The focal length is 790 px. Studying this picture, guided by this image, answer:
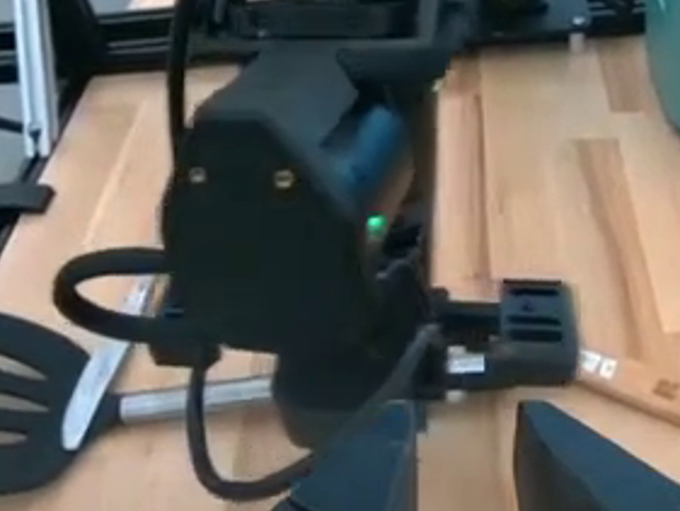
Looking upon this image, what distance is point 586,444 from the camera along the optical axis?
87mm

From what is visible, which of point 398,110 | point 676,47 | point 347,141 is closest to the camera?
point 347,141

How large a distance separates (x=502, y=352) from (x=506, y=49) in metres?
0.388

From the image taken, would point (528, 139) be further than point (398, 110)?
Yes

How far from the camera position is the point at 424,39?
23.0 centimetres

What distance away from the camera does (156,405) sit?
431 mm

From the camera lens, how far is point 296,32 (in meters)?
0.244

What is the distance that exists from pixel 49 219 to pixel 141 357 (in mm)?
164

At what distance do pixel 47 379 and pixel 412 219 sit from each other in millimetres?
272

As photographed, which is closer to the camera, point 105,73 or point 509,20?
point 509,20

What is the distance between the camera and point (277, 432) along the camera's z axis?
16.51 inches

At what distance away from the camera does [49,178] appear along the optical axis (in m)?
0.613

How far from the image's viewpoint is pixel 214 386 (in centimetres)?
43.1

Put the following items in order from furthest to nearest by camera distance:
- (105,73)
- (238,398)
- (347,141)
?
(105,73) > (238,398) > (347,141)

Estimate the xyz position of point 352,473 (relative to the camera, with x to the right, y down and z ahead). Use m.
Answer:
(0.001, 0.022, 0.079)

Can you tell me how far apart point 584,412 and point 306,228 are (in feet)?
0.812

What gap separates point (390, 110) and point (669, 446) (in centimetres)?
24.5

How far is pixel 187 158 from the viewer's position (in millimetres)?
209

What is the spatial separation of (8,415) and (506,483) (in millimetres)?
267

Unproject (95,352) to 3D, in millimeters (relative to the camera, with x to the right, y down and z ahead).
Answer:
(-142, 57, 469)

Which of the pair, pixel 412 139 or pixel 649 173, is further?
pixel 649 173

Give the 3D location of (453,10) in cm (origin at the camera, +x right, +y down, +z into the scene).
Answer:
(3.4, -7.3, 23.5)

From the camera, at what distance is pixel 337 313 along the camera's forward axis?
0.721ft
